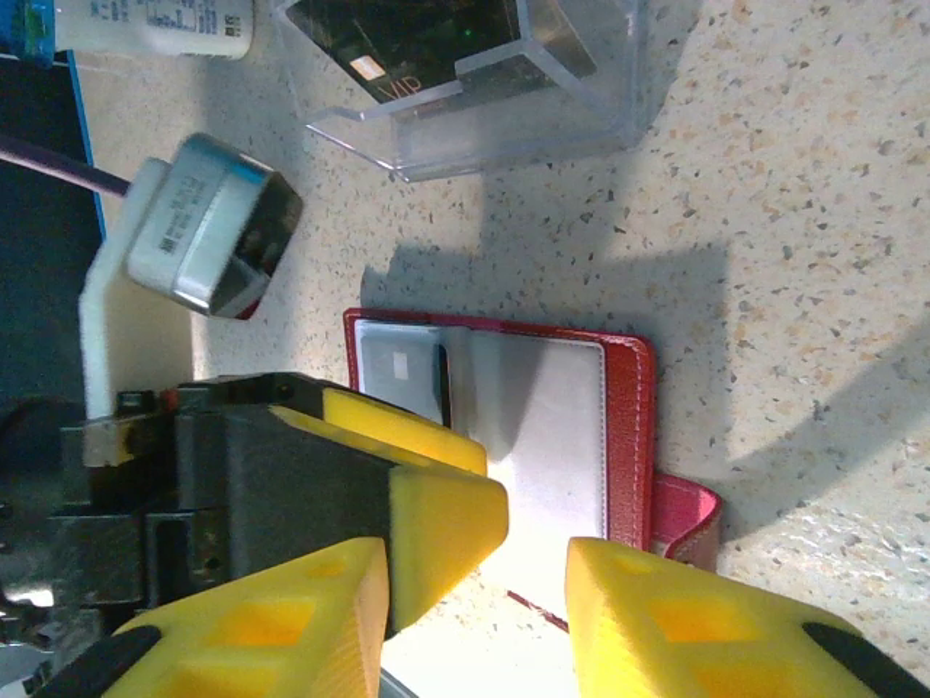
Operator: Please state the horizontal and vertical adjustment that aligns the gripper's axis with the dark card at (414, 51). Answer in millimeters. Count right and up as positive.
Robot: (-18, 79)
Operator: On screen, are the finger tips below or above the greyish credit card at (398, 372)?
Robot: Below.
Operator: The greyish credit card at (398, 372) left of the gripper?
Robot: Yep.
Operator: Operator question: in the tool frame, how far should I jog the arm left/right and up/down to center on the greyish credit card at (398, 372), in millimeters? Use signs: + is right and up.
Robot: (-30, -37)
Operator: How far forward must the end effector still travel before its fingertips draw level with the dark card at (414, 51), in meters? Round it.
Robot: 0.13
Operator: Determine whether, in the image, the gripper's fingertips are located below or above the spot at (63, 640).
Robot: Above.
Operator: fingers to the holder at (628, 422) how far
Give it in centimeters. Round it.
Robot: 9
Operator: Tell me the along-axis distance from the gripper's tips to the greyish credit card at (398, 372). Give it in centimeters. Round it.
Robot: 14
